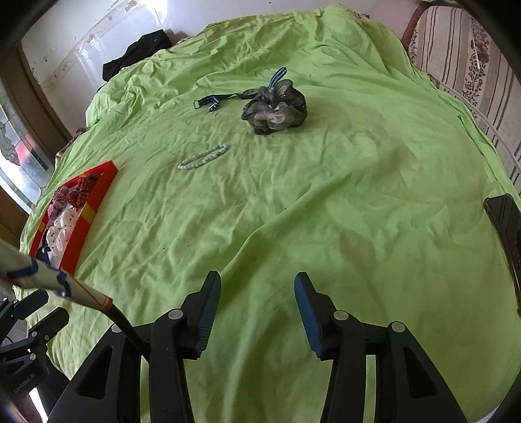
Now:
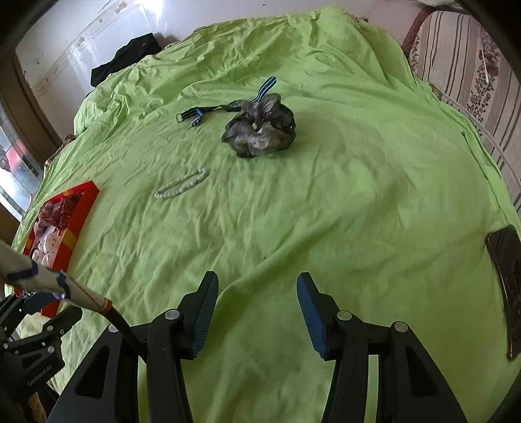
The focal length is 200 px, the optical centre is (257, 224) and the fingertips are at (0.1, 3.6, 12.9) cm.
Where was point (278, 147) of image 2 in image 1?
[292, 123]
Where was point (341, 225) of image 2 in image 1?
[352, 180]
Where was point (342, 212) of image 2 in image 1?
[351, 170]
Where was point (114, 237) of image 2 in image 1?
[137, 205]
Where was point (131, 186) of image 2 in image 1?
[152, 162]
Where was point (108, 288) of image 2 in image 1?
[130, 251]
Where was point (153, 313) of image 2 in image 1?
[178, 266]
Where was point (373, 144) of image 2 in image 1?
[376, 124]
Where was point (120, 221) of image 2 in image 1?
[143, 191]
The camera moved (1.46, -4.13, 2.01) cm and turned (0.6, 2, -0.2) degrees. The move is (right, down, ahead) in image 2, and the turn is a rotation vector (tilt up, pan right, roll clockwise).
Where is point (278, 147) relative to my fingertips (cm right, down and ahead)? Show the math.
Same point in image 1: (292, 123)
Lens distortion: too large to triangulate
Depth ≈ 21.7 cm
Right of the camera ≈ 2.4 cm
Down from the camera ≈ -8.9 cm
Offset = (right, down, depth) − fingertips = (2.4, -8.9, 21.7) − (0.1, 3.6, 12.9) = (2.3, -12.5, 8.8) cm
Between the fingers? no
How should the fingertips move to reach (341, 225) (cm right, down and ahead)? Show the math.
Same point in image 1: (352, 180)
Lens distortion: too large to triangulate
Depth ≈ 15.9 cm
Right of the camera ≈ 7.1 cm
Down from the camera ≈ 0.1 cm
Offset = (right, down, depth) − fingertips = (7.1, 0.1, 15.9) − (0.1, 3.6, 12.9) = (7.0, -3.5, 3.0) cm
Between the fingers? no
